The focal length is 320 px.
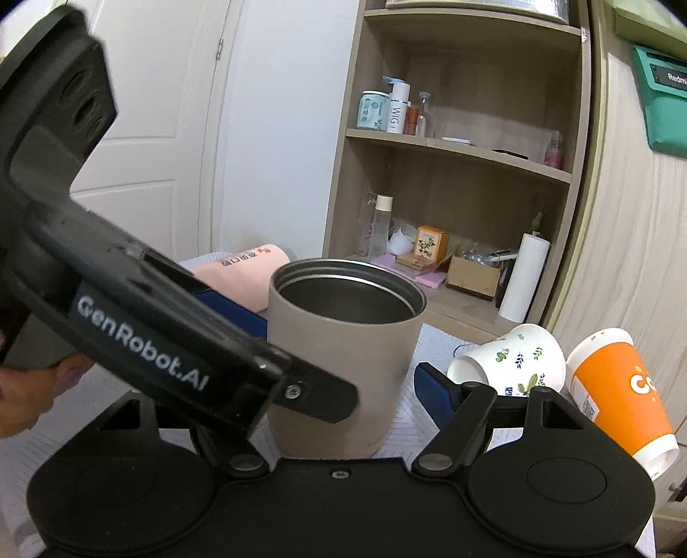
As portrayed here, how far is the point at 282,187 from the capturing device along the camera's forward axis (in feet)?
3.873

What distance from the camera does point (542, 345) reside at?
0.681ft

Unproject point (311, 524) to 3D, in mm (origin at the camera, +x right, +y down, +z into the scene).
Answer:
(-4, 37, 42)

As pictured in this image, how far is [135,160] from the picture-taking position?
960mm

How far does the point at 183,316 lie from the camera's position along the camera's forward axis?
0.208ft

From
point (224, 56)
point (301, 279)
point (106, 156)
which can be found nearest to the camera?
point (301, 279)

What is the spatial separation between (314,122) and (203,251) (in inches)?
31.11

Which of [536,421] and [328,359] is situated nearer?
[536,421]

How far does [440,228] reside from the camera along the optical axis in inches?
32.74

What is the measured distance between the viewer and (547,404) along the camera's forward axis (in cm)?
7.5

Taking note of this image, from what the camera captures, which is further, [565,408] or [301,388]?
[301,388]

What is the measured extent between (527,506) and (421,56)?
3.237 feet

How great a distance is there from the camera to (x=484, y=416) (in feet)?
0.240

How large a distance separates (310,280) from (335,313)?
0.070 feet

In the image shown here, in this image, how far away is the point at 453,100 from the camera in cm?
70.1

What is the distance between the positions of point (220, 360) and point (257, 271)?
224mm

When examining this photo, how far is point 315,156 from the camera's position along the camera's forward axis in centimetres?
106.5

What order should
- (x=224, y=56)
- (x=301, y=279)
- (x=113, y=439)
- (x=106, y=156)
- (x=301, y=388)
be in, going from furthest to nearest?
(x=224, y=56) > (x=106, y=156) > (x=301, y=279) > (x=301, y=388) > (x=113, y=439)

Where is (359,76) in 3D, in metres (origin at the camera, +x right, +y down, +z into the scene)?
(0.045, -0.476, 0.568)

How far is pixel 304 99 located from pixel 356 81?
0.546 m

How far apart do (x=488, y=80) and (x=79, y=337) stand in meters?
0.935

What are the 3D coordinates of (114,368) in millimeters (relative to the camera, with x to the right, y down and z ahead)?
(-48, 15, 55)

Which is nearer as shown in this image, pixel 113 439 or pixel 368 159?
pixel 113 439
